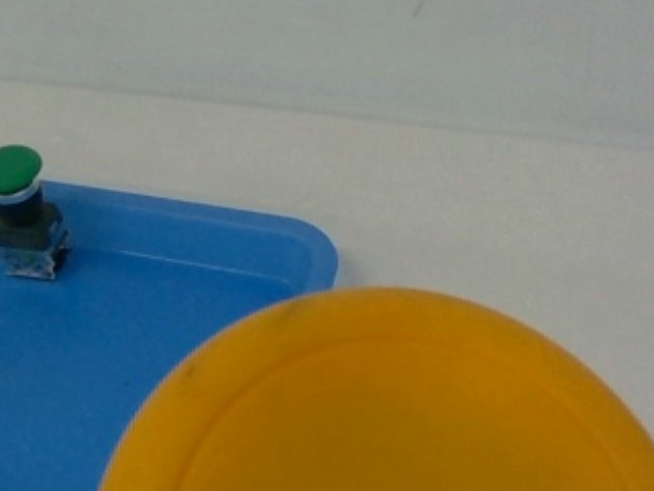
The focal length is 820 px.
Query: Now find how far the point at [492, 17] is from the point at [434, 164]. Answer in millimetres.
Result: 111 mm
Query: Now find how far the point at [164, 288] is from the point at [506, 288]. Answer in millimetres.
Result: 197 mm
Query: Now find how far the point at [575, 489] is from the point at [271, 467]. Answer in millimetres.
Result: 25 mm
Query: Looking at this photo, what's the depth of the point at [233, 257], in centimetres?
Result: 47.4 cm
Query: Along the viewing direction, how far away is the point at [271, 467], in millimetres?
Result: 68 mm
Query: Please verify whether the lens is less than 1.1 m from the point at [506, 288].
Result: yes
